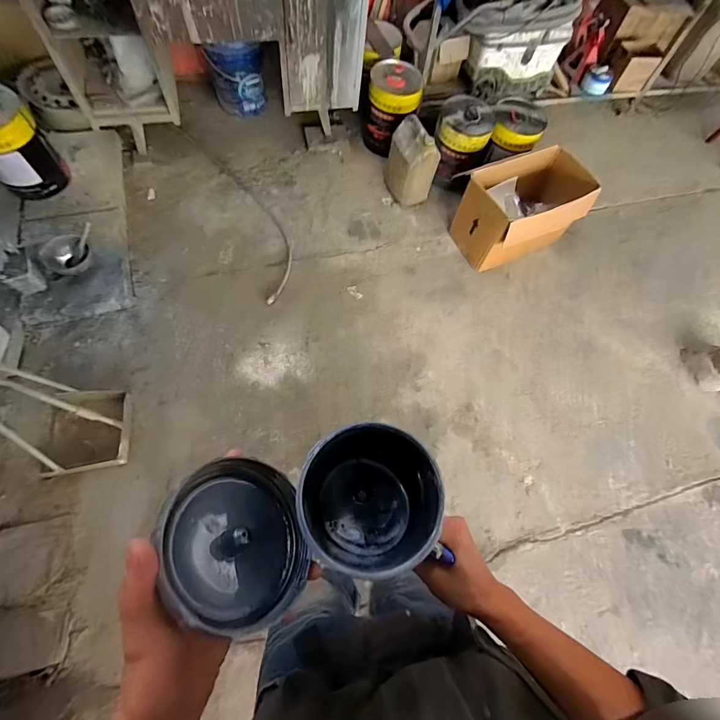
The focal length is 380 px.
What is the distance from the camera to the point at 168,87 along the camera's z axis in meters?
1.566

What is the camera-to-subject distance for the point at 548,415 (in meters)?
1.528

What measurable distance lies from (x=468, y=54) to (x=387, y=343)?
144.3 centimetres

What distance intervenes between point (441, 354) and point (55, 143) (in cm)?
197.4

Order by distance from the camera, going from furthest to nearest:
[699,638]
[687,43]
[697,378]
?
[687,43]
[697,378]
[699,638]

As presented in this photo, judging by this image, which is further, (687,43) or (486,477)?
(687,43)

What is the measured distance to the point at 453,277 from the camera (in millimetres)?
1761

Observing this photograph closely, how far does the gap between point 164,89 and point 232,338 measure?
105.6 cm

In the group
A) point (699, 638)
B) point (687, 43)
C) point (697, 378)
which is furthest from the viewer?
point (687, 43)

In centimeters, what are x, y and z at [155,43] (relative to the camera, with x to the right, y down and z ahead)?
(-70.0, -108.1, 129.8)

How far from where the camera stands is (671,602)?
126.7 centimetres

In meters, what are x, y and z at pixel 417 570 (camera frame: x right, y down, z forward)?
(0.059, 0.214, 0.386)

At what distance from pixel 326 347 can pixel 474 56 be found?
155.4 centimetres

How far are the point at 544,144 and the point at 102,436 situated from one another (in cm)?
247.1

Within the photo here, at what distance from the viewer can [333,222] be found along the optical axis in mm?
1827

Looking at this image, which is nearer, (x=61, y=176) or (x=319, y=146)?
(x=61, y=176)

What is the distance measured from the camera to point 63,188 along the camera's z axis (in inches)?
65.35

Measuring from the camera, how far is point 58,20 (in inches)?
54.84

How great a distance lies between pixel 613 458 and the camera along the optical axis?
1.463 meters

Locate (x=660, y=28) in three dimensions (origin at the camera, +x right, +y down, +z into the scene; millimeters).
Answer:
(1535, -1691, 1935)

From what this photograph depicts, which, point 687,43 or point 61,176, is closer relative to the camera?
point 61,176

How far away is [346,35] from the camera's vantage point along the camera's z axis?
154.3 cm

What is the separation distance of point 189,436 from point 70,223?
1094mm
